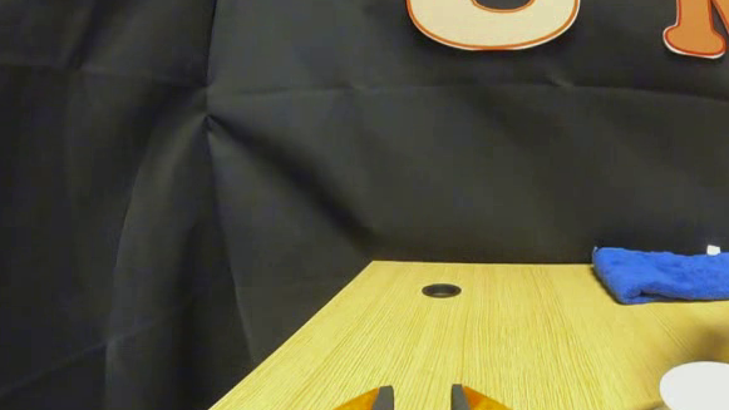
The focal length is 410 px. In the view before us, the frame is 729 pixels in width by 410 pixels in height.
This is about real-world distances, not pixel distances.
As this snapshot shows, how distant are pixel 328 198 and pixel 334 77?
23.4 cm

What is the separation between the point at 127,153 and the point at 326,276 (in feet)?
1.347

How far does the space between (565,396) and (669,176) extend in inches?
18.52

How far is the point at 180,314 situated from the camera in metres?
0.558

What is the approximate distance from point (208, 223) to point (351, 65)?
1.240 feet

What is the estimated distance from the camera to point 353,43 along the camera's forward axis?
62.8 cm

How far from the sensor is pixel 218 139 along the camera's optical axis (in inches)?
25.37

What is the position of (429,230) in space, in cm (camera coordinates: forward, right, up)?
(66.2, 10.8, -4.7)

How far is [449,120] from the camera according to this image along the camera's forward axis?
610 mm

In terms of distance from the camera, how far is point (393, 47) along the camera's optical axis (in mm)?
611

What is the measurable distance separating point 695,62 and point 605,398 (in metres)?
0.590

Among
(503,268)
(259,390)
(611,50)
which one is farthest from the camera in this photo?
(503,268)

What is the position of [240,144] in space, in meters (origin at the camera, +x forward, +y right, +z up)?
(0.653, -0.212, 0.117)

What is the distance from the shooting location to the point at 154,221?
526 mm

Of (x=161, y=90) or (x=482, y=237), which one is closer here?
(x=161, y=90)

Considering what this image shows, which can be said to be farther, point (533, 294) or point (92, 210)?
point (533, 294)

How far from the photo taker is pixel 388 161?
65.2 cm

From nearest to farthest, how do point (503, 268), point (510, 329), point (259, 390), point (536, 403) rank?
1. point (536, 403)
2. point (259, 390)
3. point (510, 329)
4. point (503, 268)

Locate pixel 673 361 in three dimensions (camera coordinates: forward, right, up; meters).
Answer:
(0.276, 0.296, -0.171)

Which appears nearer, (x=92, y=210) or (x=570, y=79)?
(x=92, y=210)

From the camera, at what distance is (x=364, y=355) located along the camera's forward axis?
38.0 cm

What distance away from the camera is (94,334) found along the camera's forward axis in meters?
0.409

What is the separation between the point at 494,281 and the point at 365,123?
14.01 inches
